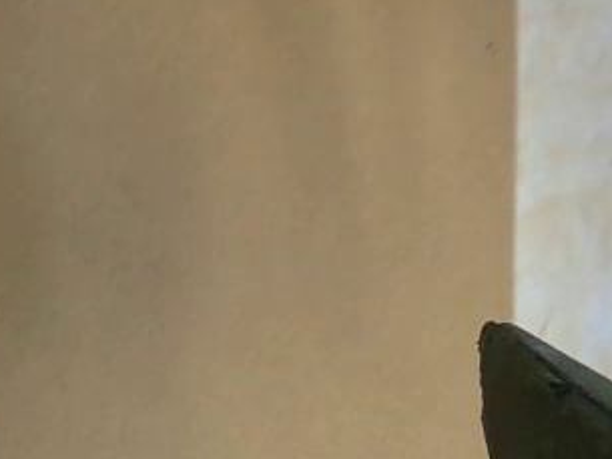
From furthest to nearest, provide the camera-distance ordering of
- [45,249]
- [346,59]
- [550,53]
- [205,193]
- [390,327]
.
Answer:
[550,53] → [390,327] → [346,59] → [205,193] → [45,249]

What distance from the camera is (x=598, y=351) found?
0.361 m

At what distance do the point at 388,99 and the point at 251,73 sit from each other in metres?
0.051

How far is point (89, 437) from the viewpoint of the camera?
0.209 metres

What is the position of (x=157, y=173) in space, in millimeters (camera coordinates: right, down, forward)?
(-37, -14, 214)

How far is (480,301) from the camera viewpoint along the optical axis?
30.4 cm

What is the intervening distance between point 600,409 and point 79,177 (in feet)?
0.437

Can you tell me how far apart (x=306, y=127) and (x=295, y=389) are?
7.6 centimetres

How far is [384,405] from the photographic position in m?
0.277

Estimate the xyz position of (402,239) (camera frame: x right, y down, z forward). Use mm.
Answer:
(29, 3, 275)

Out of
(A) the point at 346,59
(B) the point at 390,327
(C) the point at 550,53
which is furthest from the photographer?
(C) the point at 550,53

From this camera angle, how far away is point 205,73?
0.723 ft

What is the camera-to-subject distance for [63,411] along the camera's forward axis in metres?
0.204

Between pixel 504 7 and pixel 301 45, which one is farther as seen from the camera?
pixel 504 7

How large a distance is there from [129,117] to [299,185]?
0.188ft

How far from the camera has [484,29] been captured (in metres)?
0.288

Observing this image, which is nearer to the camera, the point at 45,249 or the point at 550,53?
the point at 45,249

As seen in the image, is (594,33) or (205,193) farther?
(594,33)

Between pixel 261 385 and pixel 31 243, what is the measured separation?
3.21 inches

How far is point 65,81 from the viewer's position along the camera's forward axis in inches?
7.70

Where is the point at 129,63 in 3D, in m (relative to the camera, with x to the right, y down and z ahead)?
(-0.043, -0.040, 0.206)

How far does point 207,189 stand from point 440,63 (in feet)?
0.311

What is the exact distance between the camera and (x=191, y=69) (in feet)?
0.713
